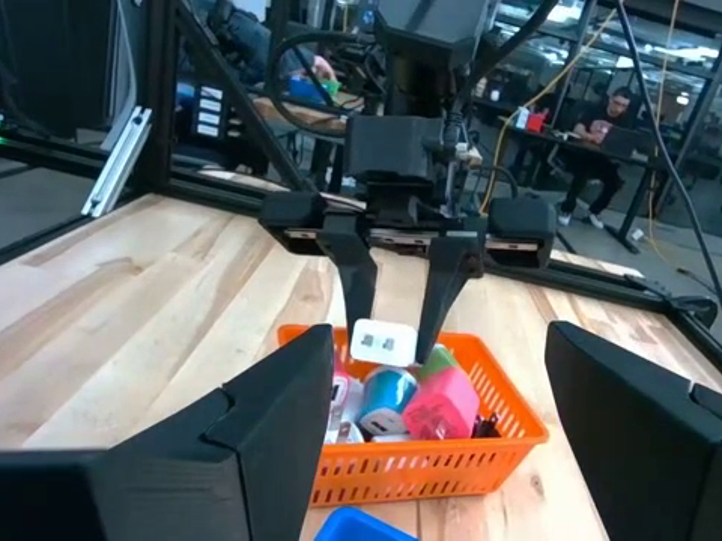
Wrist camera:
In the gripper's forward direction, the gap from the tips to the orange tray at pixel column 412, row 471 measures 12.5 centimetres.
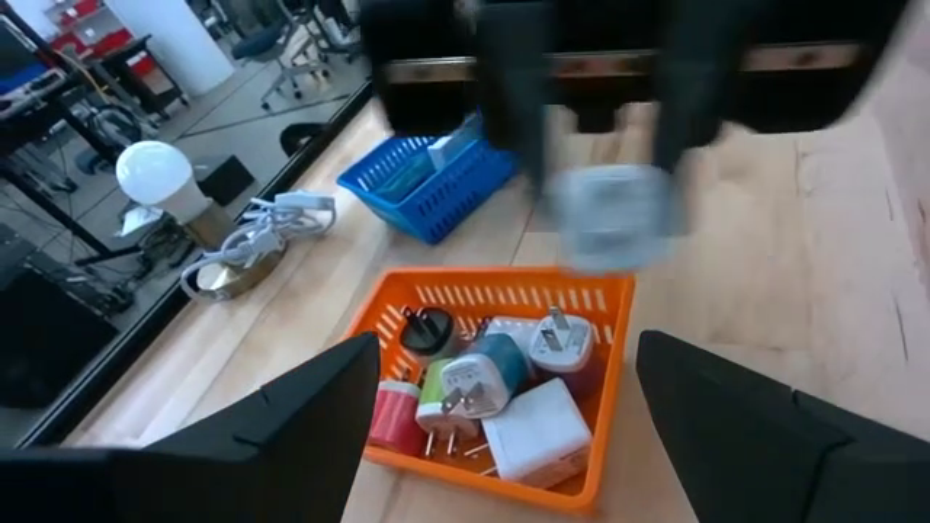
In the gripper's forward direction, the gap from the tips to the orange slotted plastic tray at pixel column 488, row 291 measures 14.8 centimetres.
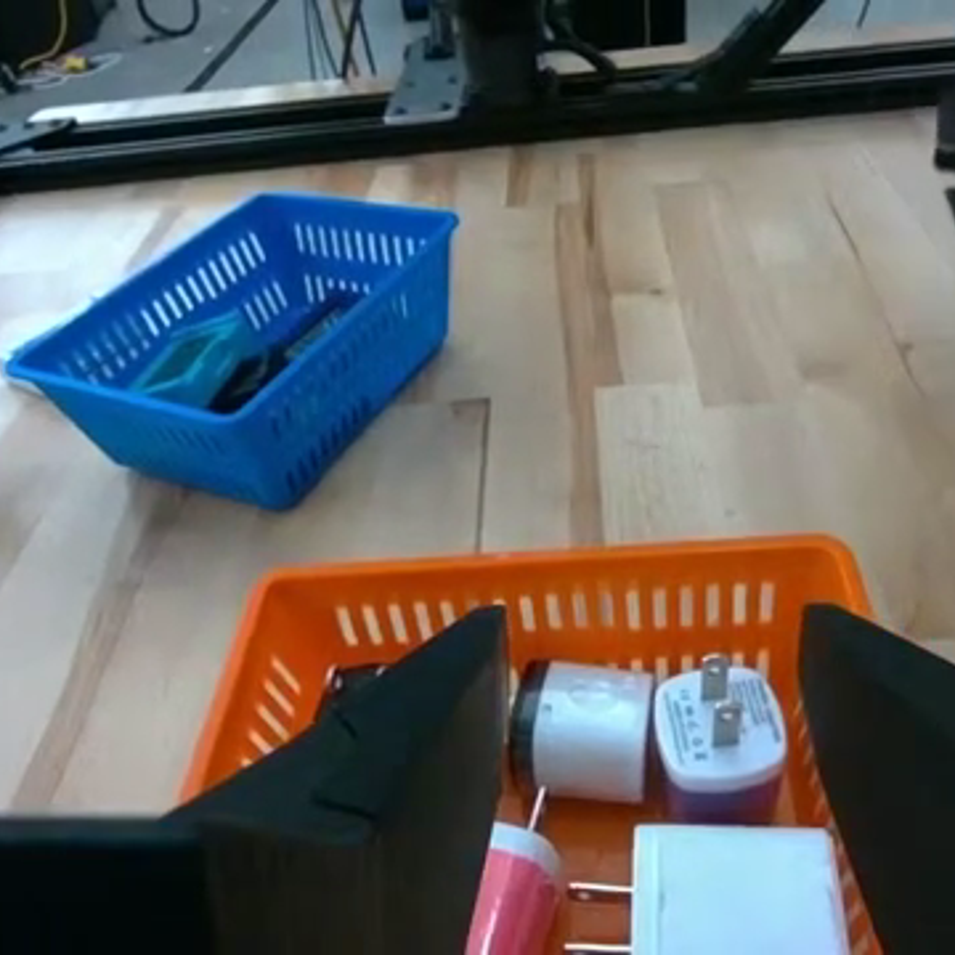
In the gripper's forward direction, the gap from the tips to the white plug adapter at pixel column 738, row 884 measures 4.3 centimetres.
